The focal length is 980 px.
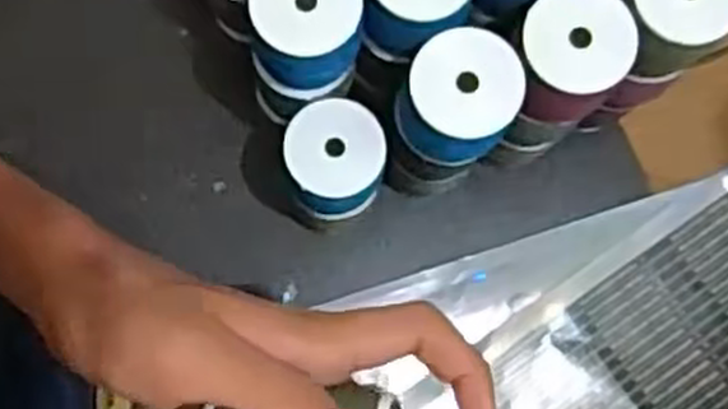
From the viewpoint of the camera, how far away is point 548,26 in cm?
48.5

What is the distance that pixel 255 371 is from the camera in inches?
11.31

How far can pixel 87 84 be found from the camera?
654mm

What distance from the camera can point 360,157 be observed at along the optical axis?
53.3 cm

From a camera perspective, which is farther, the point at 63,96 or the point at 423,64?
the point at 63,96

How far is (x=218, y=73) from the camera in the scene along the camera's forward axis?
2.189 ft

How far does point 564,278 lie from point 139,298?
0.402m

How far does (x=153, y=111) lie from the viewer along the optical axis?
2.163ft

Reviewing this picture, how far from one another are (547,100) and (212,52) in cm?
26.7

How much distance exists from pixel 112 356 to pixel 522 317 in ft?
1.292

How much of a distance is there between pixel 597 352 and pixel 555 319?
3.4 centimetres

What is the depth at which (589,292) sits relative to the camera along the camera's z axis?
652 millimetres

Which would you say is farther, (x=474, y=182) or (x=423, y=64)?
(x=474, y=182)

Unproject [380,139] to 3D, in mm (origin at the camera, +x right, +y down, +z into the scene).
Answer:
(9, -35, 534)

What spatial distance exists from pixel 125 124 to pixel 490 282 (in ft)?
0.870

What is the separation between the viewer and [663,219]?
0.659 metres

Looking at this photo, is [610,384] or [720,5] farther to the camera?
[610,384]

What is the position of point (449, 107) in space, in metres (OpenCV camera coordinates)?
(0.041, -0.047, 0.475)

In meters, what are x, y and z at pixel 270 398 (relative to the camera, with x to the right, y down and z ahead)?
(-0.027, 0.057, 0.286)

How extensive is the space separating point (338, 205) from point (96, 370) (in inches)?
11.35

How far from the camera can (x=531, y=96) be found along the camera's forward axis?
1.614 ft
